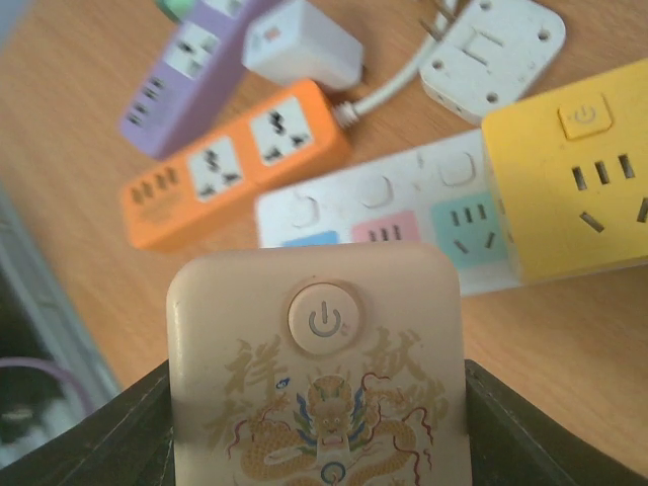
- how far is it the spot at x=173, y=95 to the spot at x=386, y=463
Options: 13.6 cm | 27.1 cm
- 27.1 cm
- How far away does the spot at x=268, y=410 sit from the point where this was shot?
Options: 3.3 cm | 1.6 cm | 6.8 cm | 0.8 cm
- 6.8 cm
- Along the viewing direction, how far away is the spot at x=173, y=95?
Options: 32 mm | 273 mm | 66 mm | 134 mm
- 273 mm
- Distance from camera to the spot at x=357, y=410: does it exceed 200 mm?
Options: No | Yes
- No
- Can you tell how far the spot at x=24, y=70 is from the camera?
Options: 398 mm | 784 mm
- 398 mm
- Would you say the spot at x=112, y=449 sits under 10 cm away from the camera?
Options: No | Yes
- Yes
